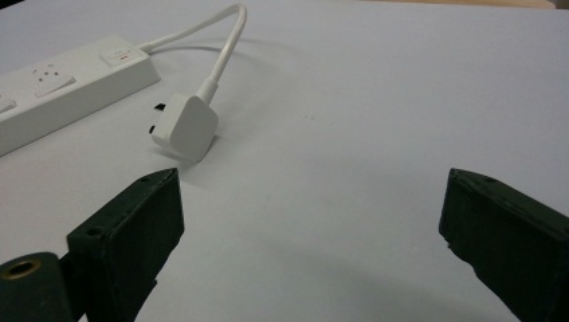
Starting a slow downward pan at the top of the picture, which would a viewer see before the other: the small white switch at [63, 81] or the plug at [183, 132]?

the small white switch

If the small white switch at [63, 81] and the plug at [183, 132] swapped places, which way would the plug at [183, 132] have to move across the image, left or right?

left

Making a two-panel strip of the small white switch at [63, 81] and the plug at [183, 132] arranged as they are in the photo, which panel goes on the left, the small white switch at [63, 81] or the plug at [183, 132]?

the small white switch

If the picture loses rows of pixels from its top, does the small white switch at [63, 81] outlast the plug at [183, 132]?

no

